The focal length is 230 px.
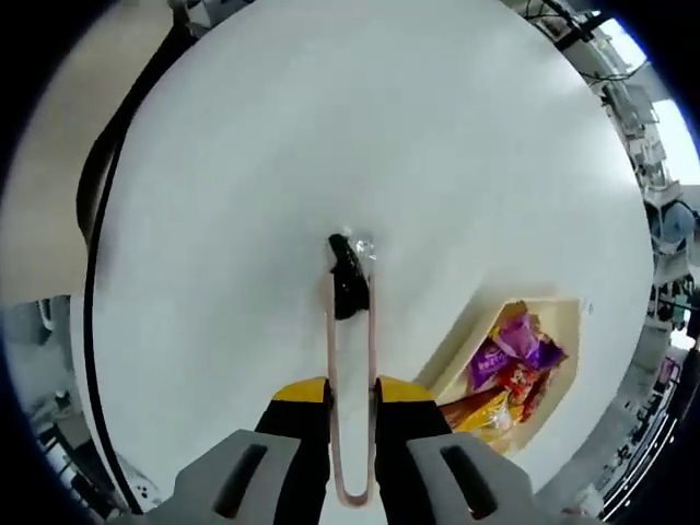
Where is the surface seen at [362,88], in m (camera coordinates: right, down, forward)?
(0.007, -0.140, 0.138)

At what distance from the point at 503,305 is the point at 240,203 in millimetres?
190

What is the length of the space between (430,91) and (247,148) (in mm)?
152

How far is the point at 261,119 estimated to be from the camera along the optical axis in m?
0.134

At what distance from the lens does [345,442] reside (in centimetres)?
16.4

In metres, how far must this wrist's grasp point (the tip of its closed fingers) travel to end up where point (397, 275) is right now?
0.060

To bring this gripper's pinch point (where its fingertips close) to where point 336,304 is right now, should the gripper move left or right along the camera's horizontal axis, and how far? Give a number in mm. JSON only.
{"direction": "left", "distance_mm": 22}

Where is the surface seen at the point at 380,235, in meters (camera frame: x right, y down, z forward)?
(0.017, -0.022, 0.150)

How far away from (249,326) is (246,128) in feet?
0.475

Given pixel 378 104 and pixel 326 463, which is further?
pixel 378 104

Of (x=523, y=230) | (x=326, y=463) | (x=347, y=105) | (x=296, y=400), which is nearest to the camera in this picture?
(x=326, y=463)

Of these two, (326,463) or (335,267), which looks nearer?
(326,463)

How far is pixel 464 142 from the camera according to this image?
149 millimetres

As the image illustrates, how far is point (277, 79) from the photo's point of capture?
13.1 centimetres

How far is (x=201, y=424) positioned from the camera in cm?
15.1

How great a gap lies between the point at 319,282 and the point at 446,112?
6.61 inches

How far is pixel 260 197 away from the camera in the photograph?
141mm

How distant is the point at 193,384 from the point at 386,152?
24.4 centimetres

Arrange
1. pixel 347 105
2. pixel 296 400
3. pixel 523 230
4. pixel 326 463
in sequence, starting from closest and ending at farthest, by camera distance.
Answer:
pixel 326 463
pixel 296 400
pixel 347 105
pixel 523 230

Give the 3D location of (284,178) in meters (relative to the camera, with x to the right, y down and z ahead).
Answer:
(-0.046, -0.060, 0.141)

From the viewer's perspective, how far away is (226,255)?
14.2 cm

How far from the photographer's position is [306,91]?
135 mm

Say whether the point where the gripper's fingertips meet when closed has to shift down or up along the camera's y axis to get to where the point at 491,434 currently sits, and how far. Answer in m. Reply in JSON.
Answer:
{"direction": "down", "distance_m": 0.093}

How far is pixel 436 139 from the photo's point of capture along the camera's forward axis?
147mm

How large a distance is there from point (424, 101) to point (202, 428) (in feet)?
1.176

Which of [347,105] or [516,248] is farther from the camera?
[516,248]

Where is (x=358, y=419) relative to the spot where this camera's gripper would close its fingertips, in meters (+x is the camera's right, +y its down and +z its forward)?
(-0.008, 0.068, 0.035)
